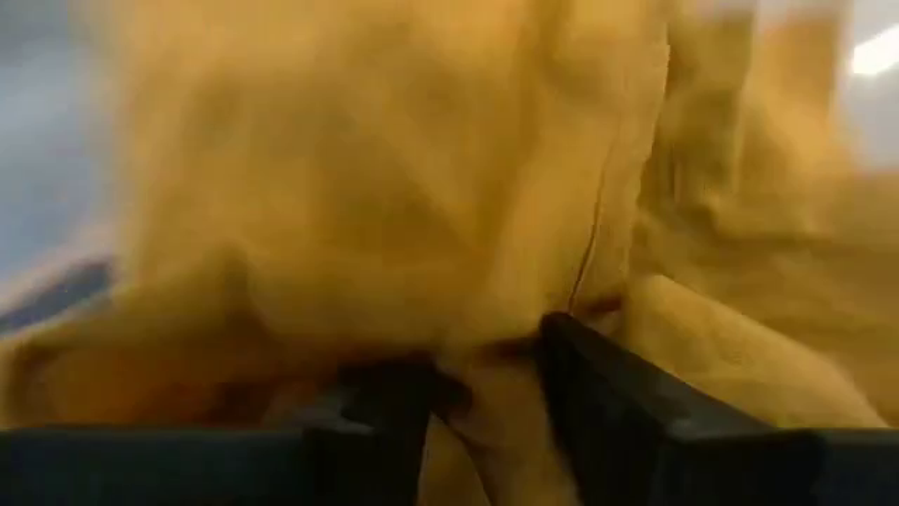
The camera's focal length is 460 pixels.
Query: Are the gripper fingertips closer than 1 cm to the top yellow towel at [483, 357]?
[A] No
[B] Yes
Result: A
